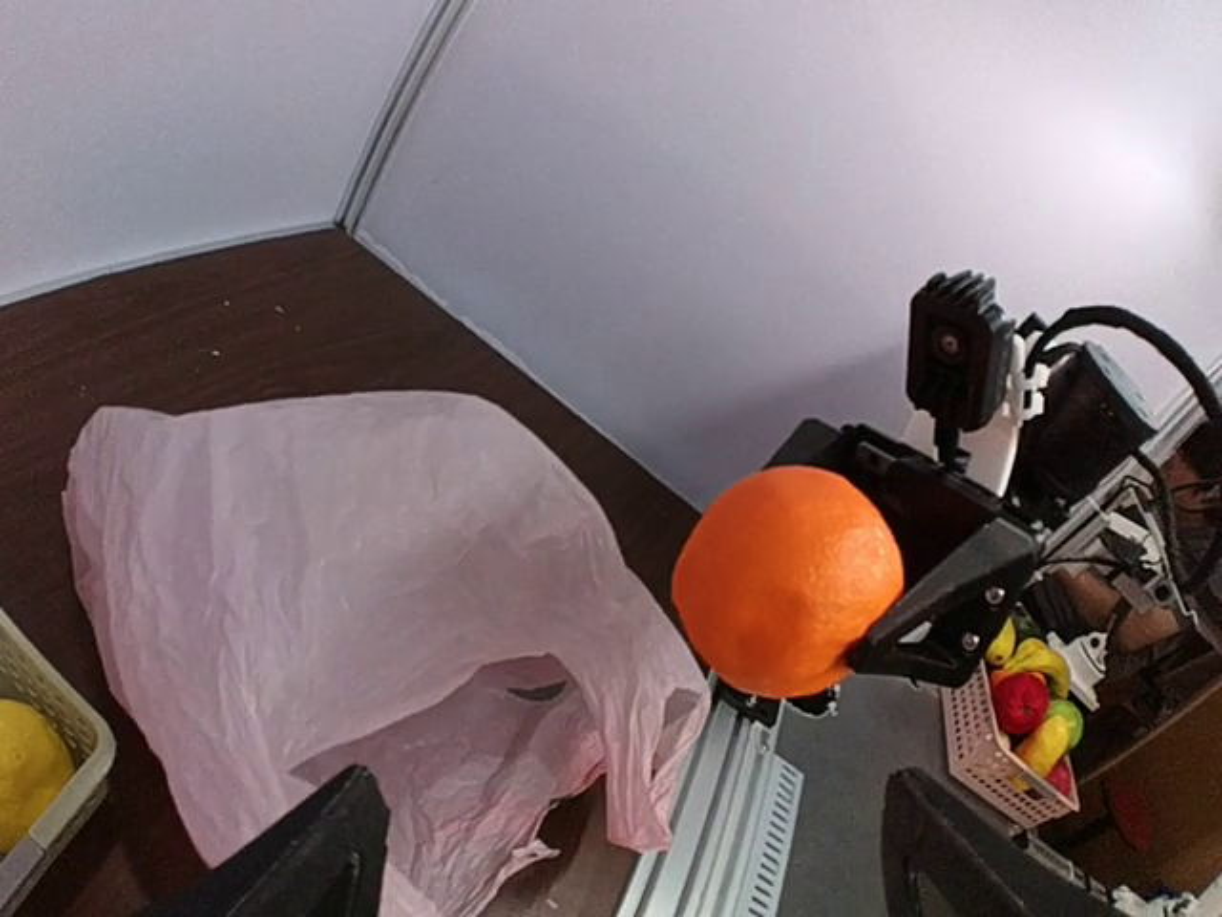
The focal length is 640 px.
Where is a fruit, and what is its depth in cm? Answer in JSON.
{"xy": [791, 564], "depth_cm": 17.1}
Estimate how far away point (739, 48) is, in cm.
60.5
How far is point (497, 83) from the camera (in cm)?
70.7
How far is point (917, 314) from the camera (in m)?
0.21
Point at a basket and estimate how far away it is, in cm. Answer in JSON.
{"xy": [986, 765], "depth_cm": 63.2}
